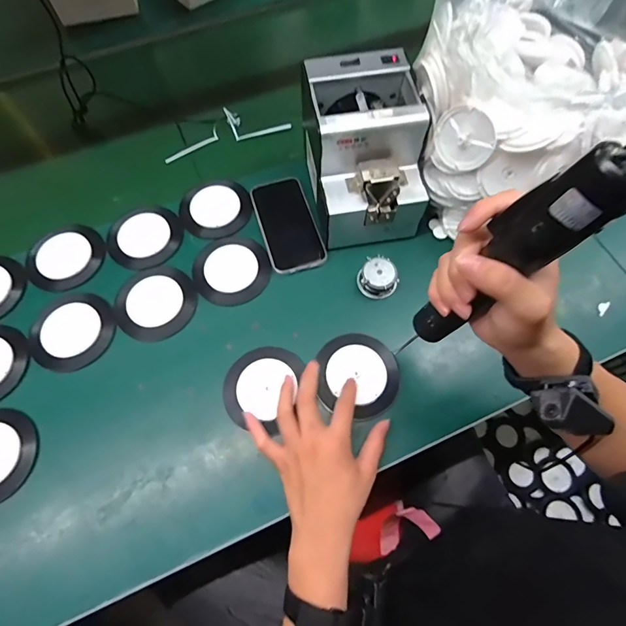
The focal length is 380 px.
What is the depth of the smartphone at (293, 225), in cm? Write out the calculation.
Edges: (273, 182), (302, 270)
True span across the line of sight ~ 12.7 cm
Span in pixels = sqrt((302 - 273)**2 + (270 - 182)**2) = 93 px
Depth = focal length * true span / span in pixels = 380 * 12.7 / 93 = 51.9 cm
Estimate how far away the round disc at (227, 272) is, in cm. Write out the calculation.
Edges: (192, 272), (271, 272)
True span across the line of sight ~ 10.3 cm
Span in pixels = 271 - 192 = 79 px
Depth = focal length * true span / span in pixels = 380 * 10.3 / 79 = 49.5 cm
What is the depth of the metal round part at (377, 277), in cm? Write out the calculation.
Edges: (377, 255), (377, 299)
True span across the line of sight ~ 5.6 cm
Span in pixels = 299 - 255 = 44 px
Depth = focal length * true span / span in pixels = 380 * 5.6 / 44 = 48.4 cm
